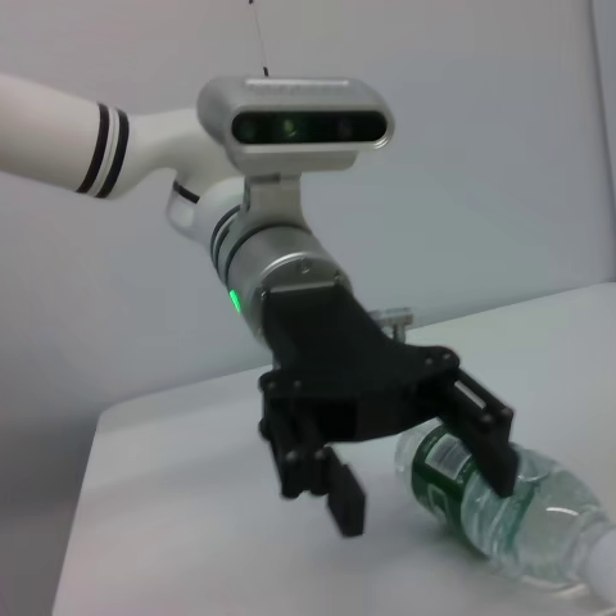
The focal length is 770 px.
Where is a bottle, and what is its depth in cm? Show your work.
Position in the image: (551, 535)
Edges: (491, 559), (564, 468)
Span in pixels = √((564 - 491)² + (559 - 468)²) = 117 px
True span ≈ 6.0 cm
Distance = focal length · true span / span in pixels = 770 · 6.0 / 117 = 39.5 cm
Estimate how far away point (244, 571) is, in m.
0.46
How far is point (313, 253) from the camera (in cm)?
39.0
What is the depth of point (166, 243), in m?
0.80
